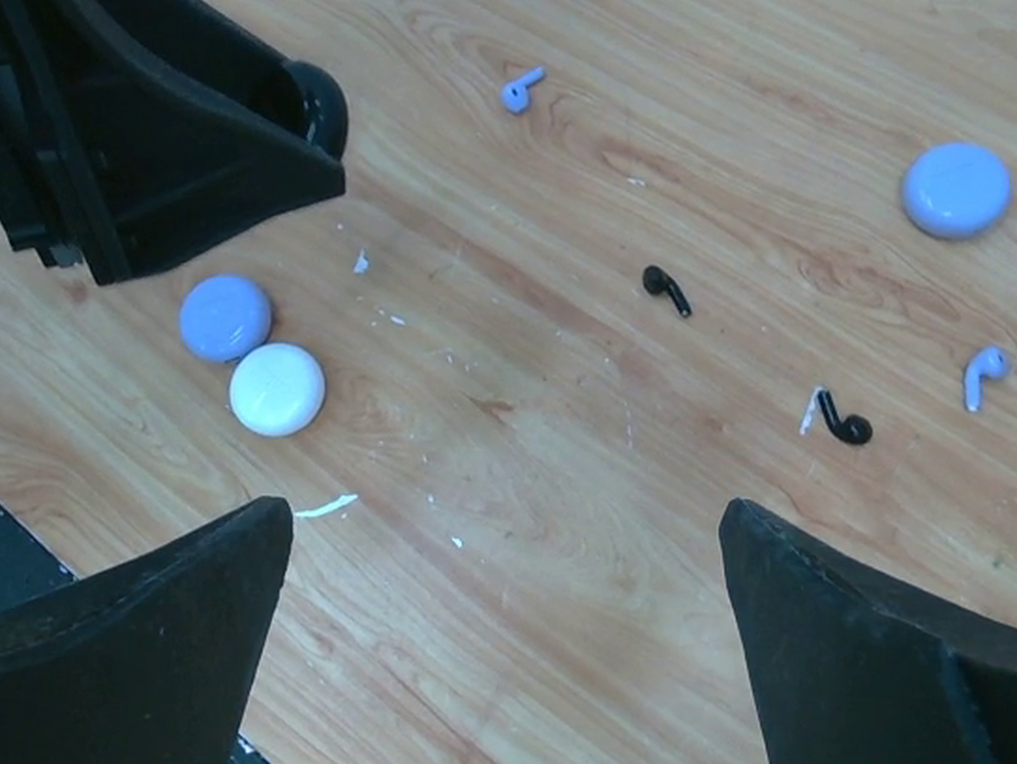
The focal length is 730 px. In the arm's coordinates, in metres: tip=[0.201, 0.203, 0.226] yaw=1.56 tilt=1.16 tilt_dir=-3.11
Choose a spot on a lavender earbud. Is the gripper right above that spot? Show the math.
Lavender earbud: pixel (987, 363)
Spot straight below the gripper: (569, 589)
Error right in the picture ~ 0.203 m
Error up in the picture ~ 0.102 m
Picture right, in the arm's axes = (cos(yaw), sin(yaw)) = (cos(1.56), sin(1.56)) = (0.011, 1.000)
Picture up, in the arm's axes = (-sin(yaw), cos(yaw)) = (-1.000, 0.011)
Move = error right * picture right + error up * picture up = 0.203 * (0.011, 1.000) + 0.102 * (-1.000, 0.011) = (-0.100, 0.204) m
Goal = tip + move = (0.201, 0.203) + (-0.100, 0.204) = (0.101, 0.407) m
Length of the move = sqrt((-0.100)**2 + 0.204**2) = 0.227 m
Lined up (within 0.02 m)? 0.227 >= 0.02, so no
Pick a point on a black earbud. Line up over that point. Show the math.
Black earbud: pixel (854, 428)
Spot straight below the gripper: (569, 589)
Error right in the picture ~ 0.138 m
Error up in the picture ~ 0.072 m
Picture right, in the arm's axes = (cos(yaw), sin(yaw)) = (cos(1.56), sin(1.56)) = (0.011, 1.000)
Picture up, in the arm's axes = (-sin(yaw), cos(yaw)) = (-1.000, 0.011)
Move = error right * picture right + error up * picture up = 0.138 * (0.011, 1.000) + 0.072 * (-1.000, 0.011) = (-0.070, 0.139) m
Goal = tip + move = (0.201, 0.203) + (-0.070, 0.139) = (0.131, 0.342) m
Length of the move = sqrt((-0.070)**2 + 0.139**2) = 0.156 m
Lined up before the move (within 0.02 m)? 0.156 >= 0.02, so no
